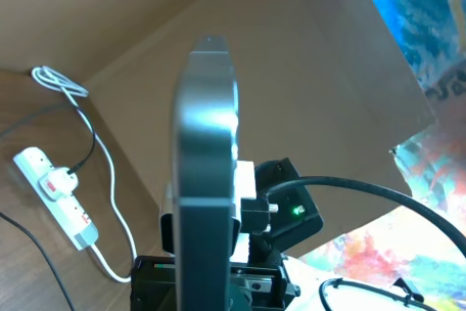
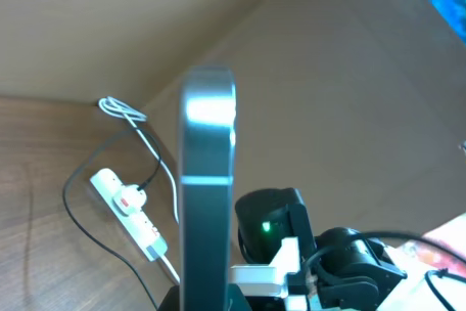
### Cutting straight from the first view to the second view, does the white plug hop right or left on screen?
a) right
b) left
a

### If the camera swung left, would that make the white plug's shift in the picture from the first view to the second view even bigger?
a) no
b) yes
b

